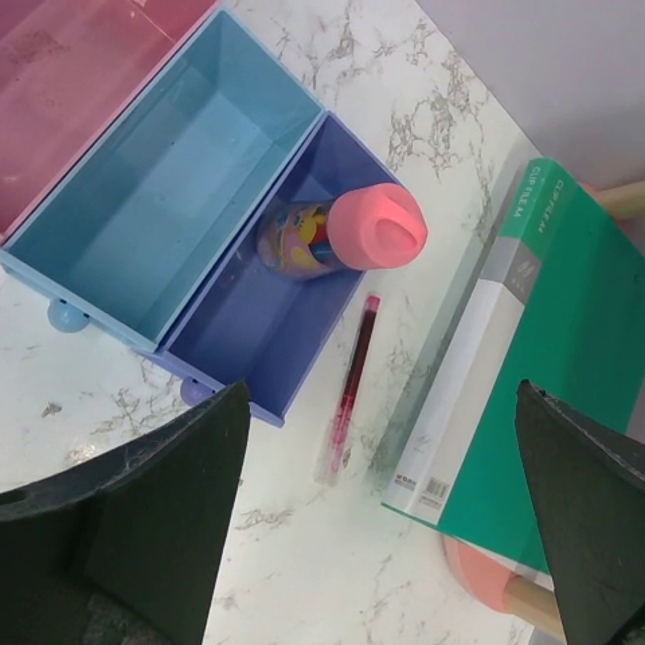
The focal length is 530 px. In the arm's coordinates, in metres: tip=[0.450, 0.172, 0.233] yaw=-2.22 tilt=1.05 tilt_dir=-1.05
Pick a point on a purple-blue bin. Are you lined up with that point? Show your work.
Purple-blue bin: pixel (257, 325)
Where the gripper would land if it went straight down: (189, 376)
Gap right in the image ≈ 0.041 m
Gap up in the image ≈ 0.031 m
Image right, in the arm's axes = (cos(yaw), sin(yaw)) = (cos(-2.22), sin(-2.22)) = (-0.605, -0.797)
Image up, in the arm's axes = (-sin(yaw), cos(yaw)) = (0.797, -0.605)
Move = gap right × image right + gap up × image up = 0.041 × (-0.605, -0.797) + 0.031 × (0.797, -0.605) = (0.000, -0.051) m
Target = tip + move = (0.450, 0.172) + (0.000, -0.051) = (0.450, 0.121) m
Length of the move = √(0.000² + (-0.051)²) = 0.051 m
Lined up (within 0.02 m)? 0.051 ≥ 0.02, so no
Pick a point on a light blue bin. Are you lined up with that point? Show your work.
Light blue bin: pixel (128, 235)
Where the gripper would land if it went straight down: (189, 376)
Gap right in the image ≈ -0.037 m
Gap up in the image ≈ 0.082 m
Image right, in the arm's axes = (cos(yaw), sin(yaw)) = (cos(-2.22), sin(-2.22)) = (-0.605, -0.797)
Image up, in the arm's axes = (-sin(yaw), cos(yaw)) = (0.797, -0.605)
Move = gap right × image right + gap up × image up = -0.037 × (-0.605, -0.797) + 0.082 × (0.797, -0.605) = (0.088, -0.020) m
Target = tip + move = (0.450, 0.172) + (0.088, -0.020) = (0.538, 0.152) m
Length of the move = √(0.088² + (-0.020)²) = 0.090 m
Lined up (within 0.02 m)? 0.090 ≥ 0.02, so no
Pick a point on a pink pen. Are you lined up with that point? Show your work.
Pink pen: pixel (331, 462)
Where the gripper would land if it went straight down: (189, 376)
Gap right in the image ≈ 0.100 m
Gap up in the image ≈ -0.066 m
Image right, in the arm's axes = (cos(yaw), sin(yaw)) = (cos(-2.22), sin(-2.22)) = (-0.605, -0.797)
Image up, in the arm's axes = (-sin(yaw), cos(yaw)) = (0.797, -0.605)
Move = gap right × image right + gap up × image up = 0.100 × (-0.605, -0.797) + (-0.066) × (0.797, -0.605) = (-0.113, -0.040) m
Target = tip + move = (0.450, 0.172) + (-0.113, -0.040) = (0.337, 0.132) m
Length of the move = √((-0.113)² + (-0.040)²) = 0.120 m
Lined up (within 0.02 m)? 0.120 ≥ 0.02, so no
